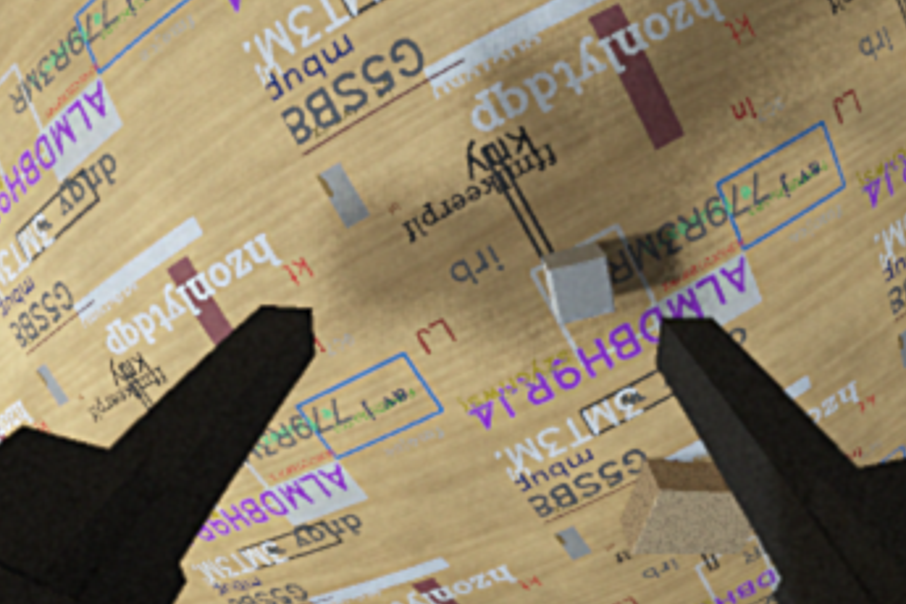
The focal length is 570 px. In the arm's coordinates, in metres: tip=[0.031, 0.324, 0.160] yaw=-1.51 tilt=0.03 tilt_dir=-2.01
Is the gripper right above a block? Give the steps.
Block: at (579, 282)
Spot straight below the gripper: (482, 230)
Error right in the picture ≈ 0.038 m
Error up in the picture ≈ -0.014 m
Picture right, in the arm's axes = (cos(yaw), sin(yaw)) = (cos(-1.51), sin(-1.51)) = (0.061, -0.998)
Picture up, in the arm's axes = (-sin(yaw), cos(yaw)) = (0.998, 0.061)
Move = error right * picture right + error up * picture up = 0.038 * (0.061, -0.998) + (-0.014) * (0.998, 0.061) = (-0.012, -0.039) m
Target = tip + move = (0.031, 0.324) + (-0.012, -0.039) = (0.019, 0.285) m
Length of the move = sqrt((-0.012)^2 + (-0.039)^2) = 0.041 m
Lined up (within 0.02 m)? 0.041 >= 0.02, so no
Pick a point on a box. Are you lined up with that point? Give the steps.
Box: at (684, 510)
Spot straight below the gripper: (482, 230)
Error right in the picture ≈ 0.101 m
Error up in the picture ≈ -0.132 m
Picture right, in the arm's axes = (cos(yaw), sin(yaw)) = (cos(-1.51), sin(-1.51)) = (0.061, -0.998)
Picture up, in the arm's axes = (-sin(yaw), cos(yaw)) = (0.998, 0.061)
Move = error right * picture right + error up * picture up = 0.101 * (0.061, -0.998) + (-0.132) * (0.998, 0.061) = (-0.126, -0.109) m
Target = tip + move = (0.031, 0.324) + (-0.126, -0.109) = (-0.095, 0.215) m
Length of the move = sqrt((-0.126)^2 + (-0.109)^2) = 0.167 m
Lined up (within 0.02 m)? 0.167 >= 0.02, so no
